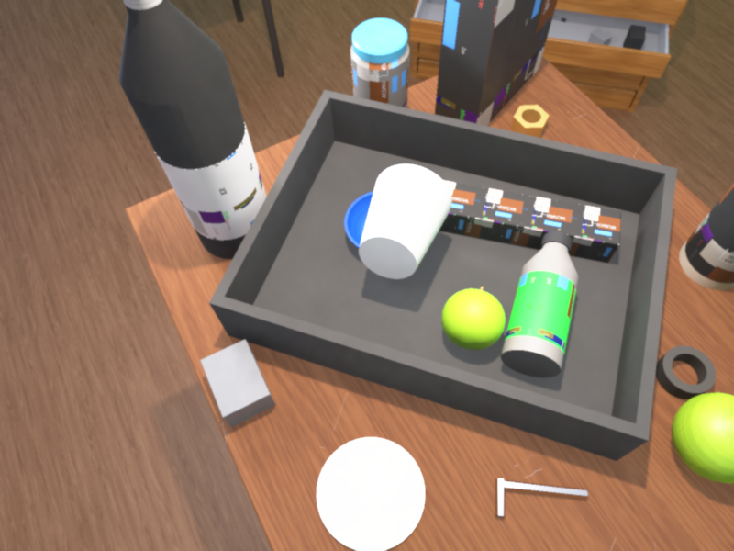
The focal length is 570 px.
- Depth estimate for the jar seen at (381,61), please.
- roughly 62.7 cm
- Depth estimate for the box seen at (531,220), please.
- roughly 61.9 cm
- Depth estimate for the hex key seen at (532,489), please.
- roughly 51.3 cm
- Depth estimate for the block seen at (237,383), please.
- roughly 54.5 cm
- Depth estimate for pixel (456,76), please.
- roughly 67.2 cm
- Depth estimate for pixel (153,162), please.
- roughly 195.7 cm
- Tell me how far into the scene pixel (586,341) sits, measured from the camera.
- roughly 58.7 cm
